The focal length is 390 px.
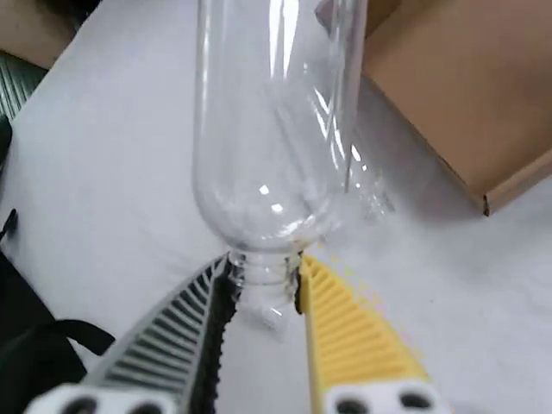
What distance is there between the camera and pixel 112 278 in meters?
0.387

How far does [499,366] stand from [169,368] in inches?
8.09

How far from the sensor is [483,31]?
25.8 centimetres

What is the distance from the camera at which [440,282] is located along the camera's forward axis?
240 mm

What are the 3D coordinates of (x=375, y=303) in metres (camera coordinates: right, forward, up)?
(0.065, 0.258, -0.063)

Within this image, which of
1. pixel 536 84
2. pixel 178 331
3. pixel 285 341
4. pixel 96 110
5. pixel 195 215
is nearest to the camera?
pixel 178 331

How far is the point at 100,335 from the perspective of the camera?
37.0 cm

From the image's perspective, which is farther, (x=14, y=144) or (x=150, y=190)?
(x=14, y=144)

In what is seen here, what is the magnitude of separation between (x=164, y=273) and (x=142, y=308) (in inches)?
1.53

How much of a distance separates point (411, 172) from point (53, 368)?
0.360 m

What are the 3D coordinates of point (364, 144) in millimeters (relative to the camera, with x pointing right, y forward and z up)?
(63, 282, 46)

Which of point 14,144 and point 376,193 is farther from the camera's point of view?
point 14,144

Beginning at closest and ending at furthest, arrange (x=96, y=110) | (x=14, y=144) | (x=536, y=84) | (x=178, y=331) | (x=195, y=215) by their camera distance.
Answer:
1. (x=178, y=331)
2. (x=536, y=84)
3. (x=195, y=215)
4. (x=96, y=110)
5. (x=14, y=144)

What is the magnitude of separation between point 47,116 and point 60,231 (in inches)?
6.36

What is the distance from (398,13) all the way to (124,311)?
34.7 cm

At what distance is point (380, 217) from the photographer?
10.48 inches

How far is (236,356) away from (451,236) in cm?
17.9

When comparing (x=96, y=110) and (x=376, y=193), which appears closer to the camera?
(x=376, y=193)

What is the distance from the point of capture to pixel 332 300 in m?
0.110

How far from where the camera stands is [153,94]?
40.6cm

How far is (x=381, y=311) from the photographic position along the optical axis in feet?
0.835

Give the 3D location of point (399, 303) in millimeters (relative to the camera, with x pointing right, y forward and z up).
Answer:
(78, 250, -61)

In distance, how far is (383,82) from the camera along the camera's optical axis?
11.17 inches
